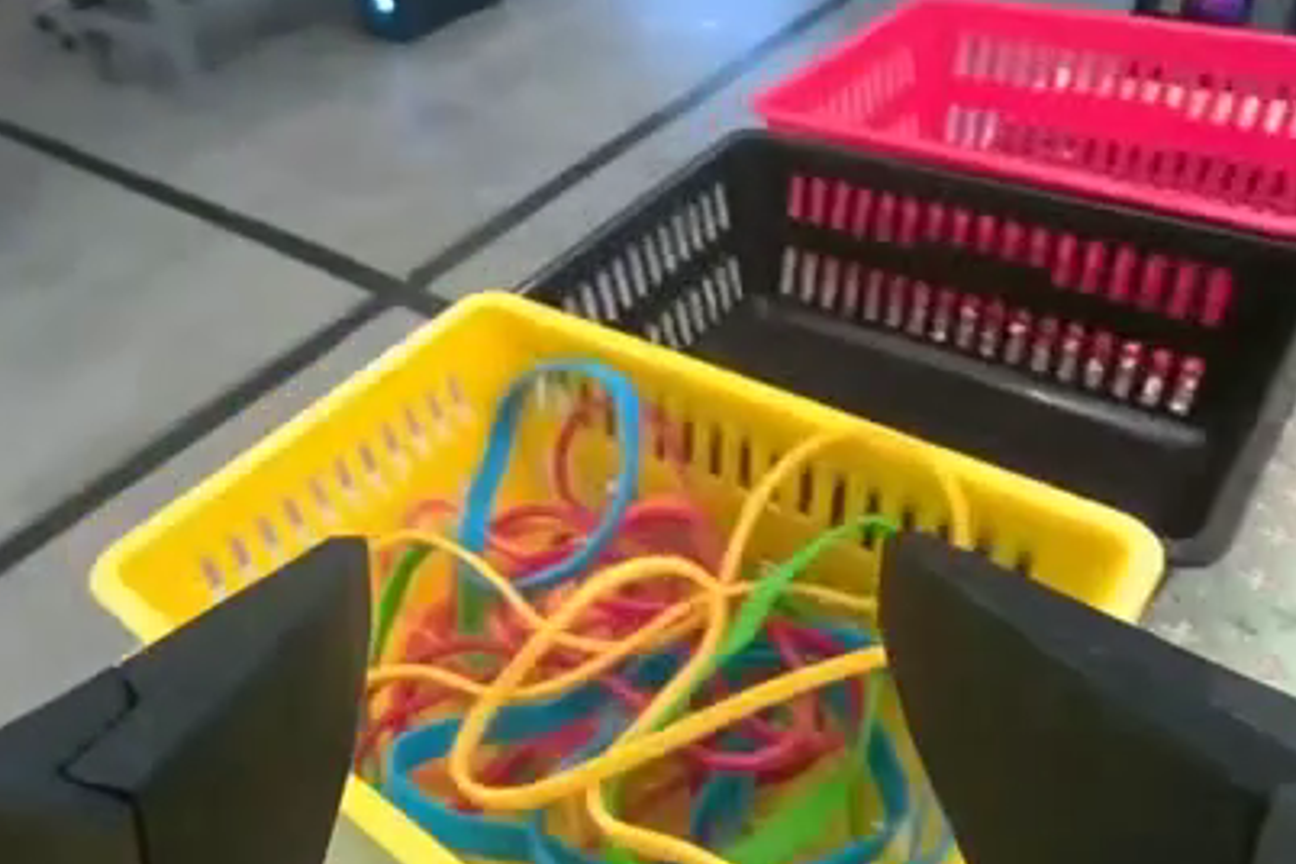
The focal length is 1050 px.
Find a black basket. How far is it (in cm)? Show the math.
Position in the image: (1068, 333)
Edges: (687, 170), (1286, 418)
Size in pixels = √((1286 − 687)² + (418 − 170)²) = 648 px
Real size ≈ 15.7 cm
Depth = focal length × real size ÷ size in pixels = 1050 × 15.7 ÷ 648 = 25.4 cm
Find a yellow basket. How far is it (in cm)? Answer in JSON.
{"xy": [375, 452], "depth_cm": 23.2}
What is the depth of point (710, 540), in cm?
22.0
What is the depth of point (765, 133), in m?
0.305
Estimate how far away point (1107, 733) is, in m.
0.071
